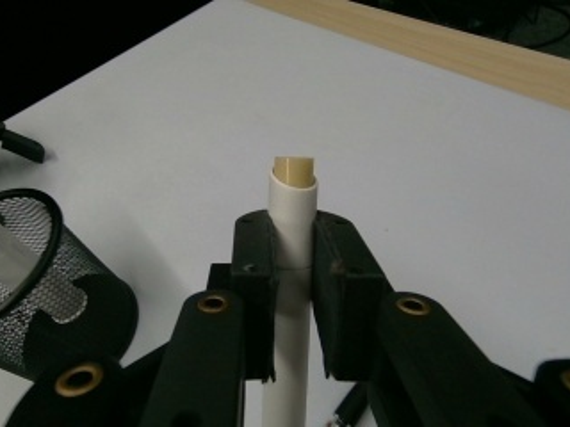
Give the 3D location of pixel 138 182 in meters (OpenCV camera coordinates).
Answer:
(-0.134, -0.028, 0.343)

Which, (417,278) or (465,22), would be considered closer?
(417,278)

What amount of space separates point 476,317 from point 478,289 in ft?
0.061

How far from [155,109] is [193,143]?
8.3 cm

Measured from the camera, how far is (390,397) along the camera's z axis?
0.222ft

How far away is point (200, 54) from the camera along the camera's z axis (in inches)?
18.39

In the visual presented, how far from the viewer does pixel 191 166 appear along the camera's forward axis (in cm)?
34.5

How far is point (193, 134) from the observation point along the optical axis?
37.3 cm

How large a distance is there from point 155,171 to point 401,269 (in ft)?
0.745

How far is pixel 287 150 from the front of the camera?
13.35 inches

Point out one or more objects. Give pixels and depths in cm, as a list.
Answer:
- white stick (293, 230): 9.4 cm
- pen (291, 191): 9.1 cm

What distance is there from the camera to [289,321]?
10.2 centimetres

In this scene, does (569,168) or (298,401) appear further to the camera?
(569,168)

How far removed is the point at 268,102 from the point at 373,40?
0.170 meters

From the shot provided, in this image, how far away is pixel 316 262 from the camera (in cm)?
9.4

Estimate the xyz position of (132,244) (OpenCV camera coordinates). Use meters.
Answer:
(-0.121, 0.025, 0.299)

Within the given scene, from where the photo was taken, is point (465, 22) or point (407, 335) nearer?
point (407, 335)

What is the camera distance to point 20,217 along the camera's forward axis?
0.218 m
